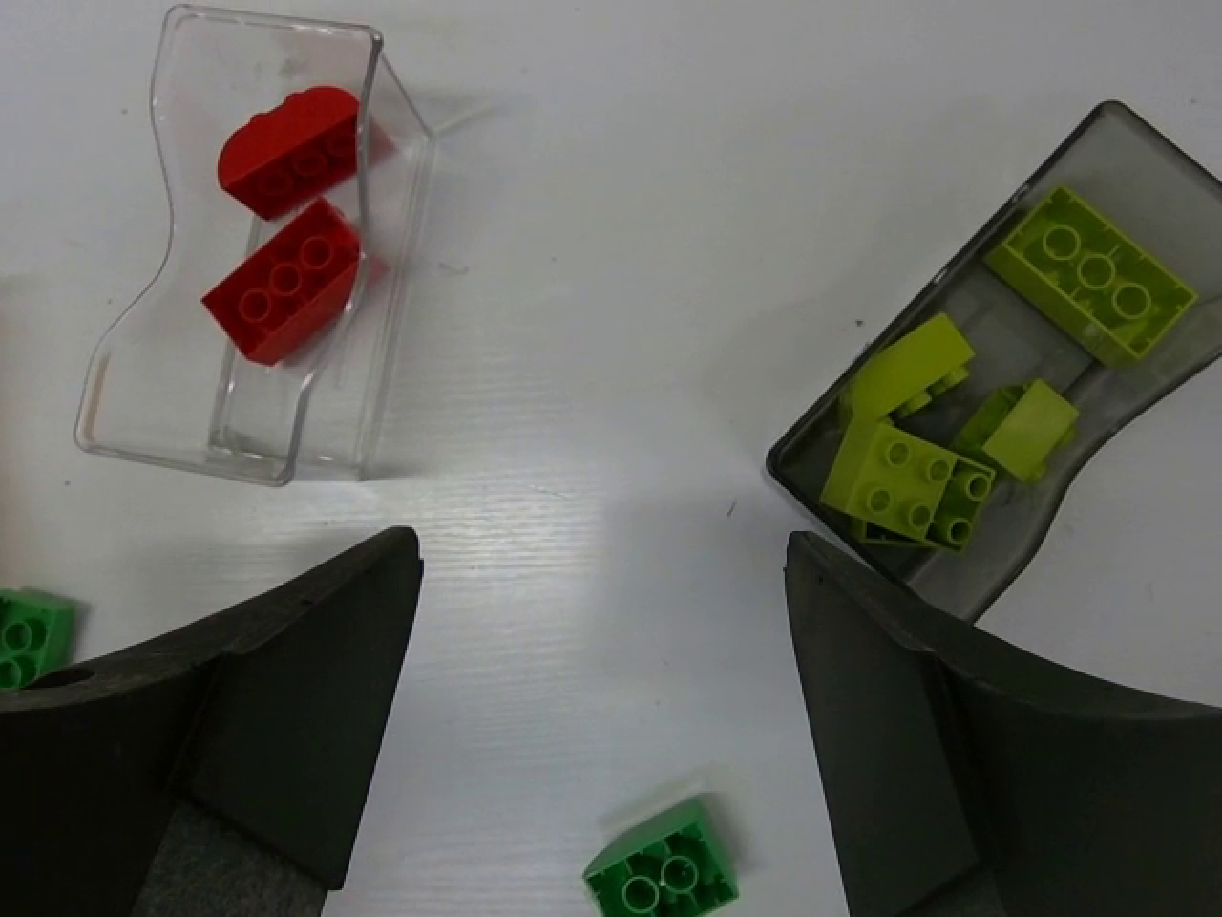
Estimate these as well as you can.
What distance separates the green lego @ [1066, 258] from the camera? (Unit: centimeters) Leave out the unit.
26.7
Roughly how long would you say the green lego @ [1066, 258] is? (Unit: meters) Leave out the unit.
0.063
